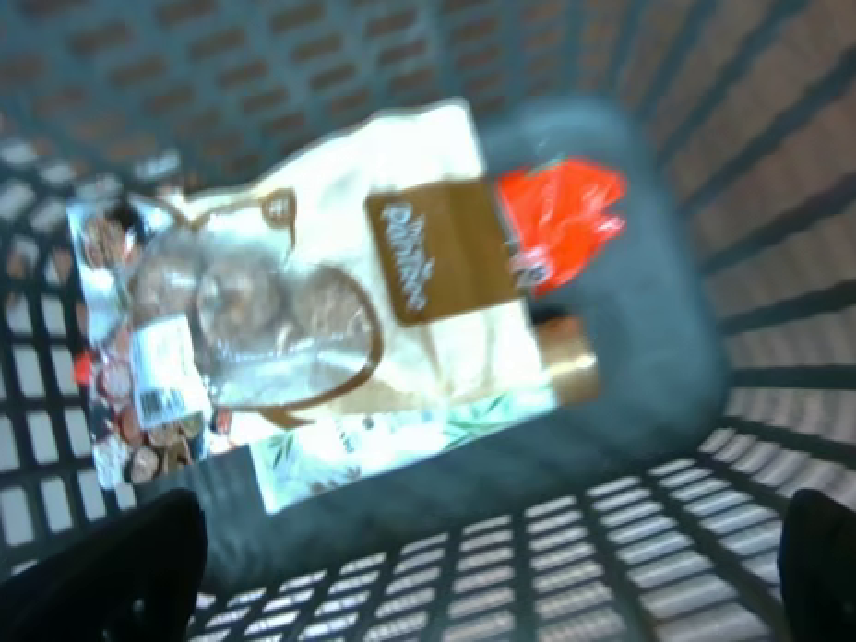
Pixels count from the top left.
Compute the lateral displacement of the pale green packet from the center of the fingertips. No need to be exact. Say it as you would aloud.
left: eight centimetres
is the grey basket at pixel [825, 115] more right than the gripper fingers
yes
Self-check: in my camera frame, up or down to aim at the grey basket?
up
